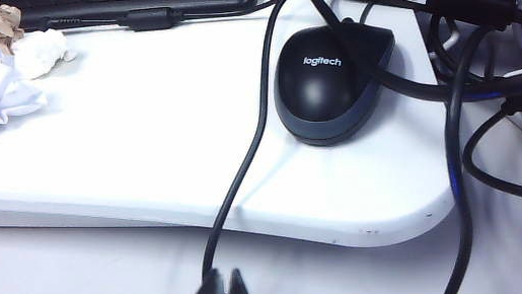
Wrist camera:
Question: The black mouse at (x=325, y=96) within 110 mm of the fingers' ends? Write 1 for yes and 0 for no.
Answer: 0

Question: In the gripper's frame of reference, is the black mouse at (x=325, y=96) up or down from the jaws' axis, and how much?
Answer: 37 mm down

